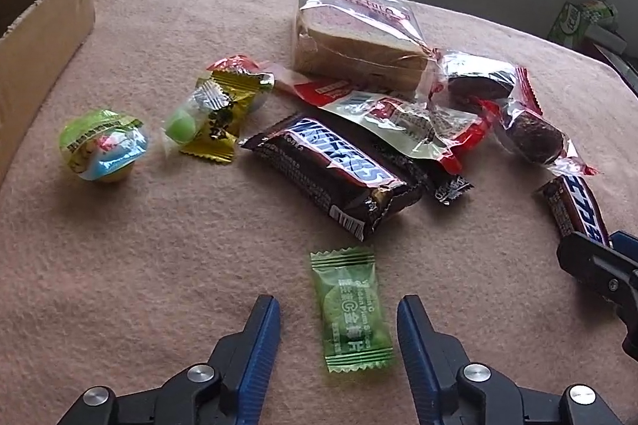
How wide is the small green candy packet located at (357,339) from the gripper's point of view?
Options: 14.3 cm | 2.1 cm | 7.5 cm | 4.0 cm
2.1 cm
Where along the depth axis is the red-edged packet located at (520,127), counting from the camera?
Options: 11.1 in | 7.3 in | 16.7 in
7.3 in
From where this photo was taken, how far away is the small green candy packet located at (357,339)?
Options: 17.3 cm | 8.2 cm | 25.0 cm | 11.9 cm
11.9 cm
